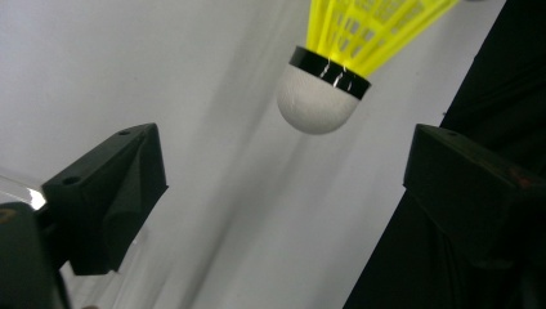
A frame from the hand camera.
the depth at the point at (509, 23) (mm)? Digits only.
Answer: 231
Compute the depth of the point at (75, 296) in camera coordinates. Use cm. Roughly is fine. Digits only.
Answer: 16
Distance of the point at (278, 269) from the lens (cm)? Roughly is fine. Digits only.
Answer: 17
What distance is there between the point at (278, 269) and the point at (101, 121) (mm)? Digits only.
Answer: 130
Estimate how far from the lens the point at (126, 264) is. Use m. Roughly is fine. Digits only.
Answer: 0.16
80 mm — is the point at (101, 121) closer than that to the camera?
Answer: Nope.
